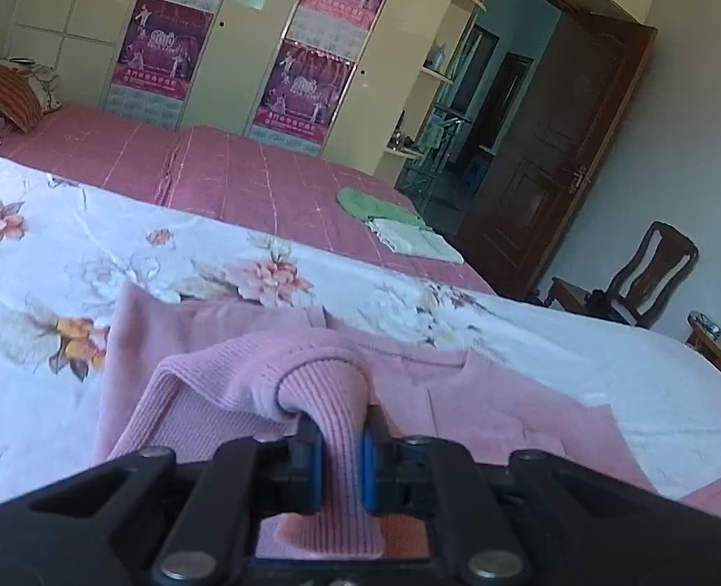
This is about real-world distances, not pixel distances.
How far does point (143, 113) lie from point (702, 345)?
2.73m

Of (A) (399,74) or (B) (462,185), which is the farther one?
(B) (462,185)

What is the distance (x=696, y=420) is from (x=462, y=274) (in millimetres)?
922

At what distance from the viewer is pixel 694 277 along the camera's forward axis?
7.340 ft

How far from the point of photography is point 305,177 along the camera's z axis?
6.000 ft

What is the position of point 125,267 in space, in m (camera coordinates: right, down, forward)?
(-0.211, -0.023, 0.434)

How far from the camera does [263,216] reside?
132.8 cm

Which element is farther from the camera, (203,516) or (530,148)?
(530,148)

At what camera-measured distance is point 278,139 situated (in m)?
2.54

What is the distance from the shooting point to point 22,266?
36.8 cm

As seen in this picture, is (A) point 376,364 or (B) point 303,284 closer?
(A) point 376,364

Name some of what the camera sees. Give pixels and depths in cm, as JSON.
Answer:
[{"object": "pink cover", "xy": [246, 167], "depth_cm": 166.6}, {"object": "chair", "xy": [646, 273], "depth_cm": 248.3}, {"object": "pink ribbed sweater", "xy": [506, 413], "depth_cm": 47.6}, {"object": "open door", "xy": [555, 153], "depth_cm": 315.1}]

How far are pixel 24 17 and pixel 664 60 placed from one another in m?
3.47

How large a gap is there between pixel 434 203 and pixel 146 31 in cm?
314.5

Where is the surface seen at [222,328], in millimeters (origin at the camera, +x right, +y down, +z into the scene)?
(-112, 29, 415)

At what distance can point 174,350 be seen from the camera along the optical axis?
0.36 metres

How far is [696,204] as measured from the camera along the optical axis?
2273 mm

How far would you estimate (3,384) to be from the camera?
26.7 centimetres
